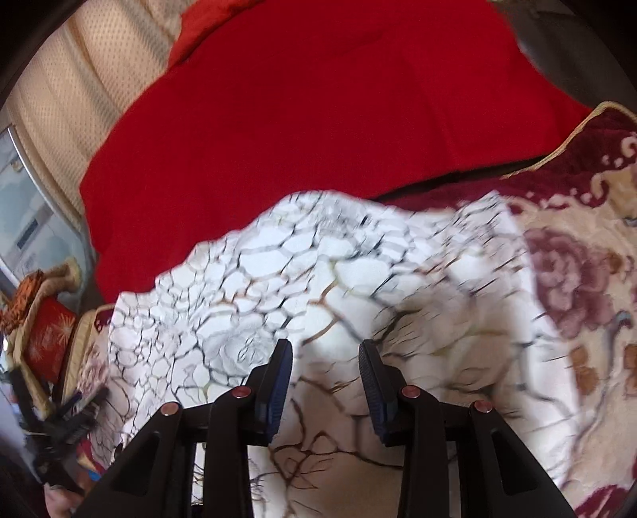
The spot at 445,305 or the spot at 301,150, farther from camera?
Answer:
The spot at 301,150.
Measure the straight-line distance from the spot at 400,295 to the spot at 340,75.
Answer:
About 356 mm.
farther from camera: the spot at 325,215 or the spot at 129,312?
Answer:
The spot at 129,312.
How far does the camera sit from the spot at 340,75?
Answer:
About 284 mm.
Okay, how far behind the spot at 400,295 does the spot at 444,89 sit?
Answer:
About 106 mm.
